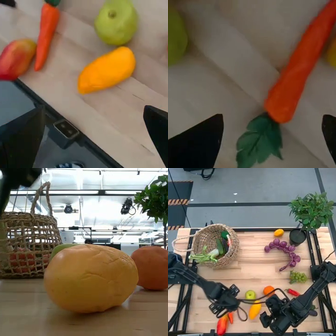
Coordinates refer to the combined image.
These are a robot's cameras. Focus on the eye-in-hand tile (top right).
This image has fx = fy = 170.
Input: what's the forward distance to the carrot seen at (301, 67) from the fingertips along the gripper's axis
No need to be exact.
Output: 0.08 metres.
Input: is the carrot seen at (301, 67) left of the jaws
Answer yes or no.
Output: no
